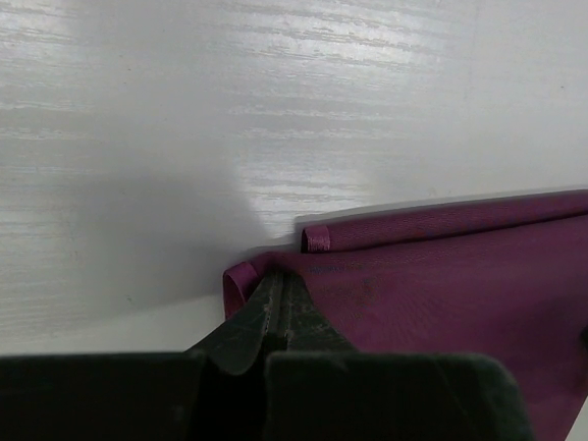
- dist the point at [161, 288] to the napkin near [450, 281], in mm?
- About 127 millimetres
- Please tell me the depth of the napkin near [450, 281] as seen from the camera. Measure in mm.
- About 182 millimetres
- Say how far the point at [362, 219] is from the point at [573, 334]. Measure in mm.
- About 191 millimetres
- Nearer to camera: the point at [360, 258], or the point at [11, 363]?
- The point at [11, 363]
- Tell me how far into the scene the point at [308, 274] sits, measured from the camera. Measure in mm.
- About 151 millimetres
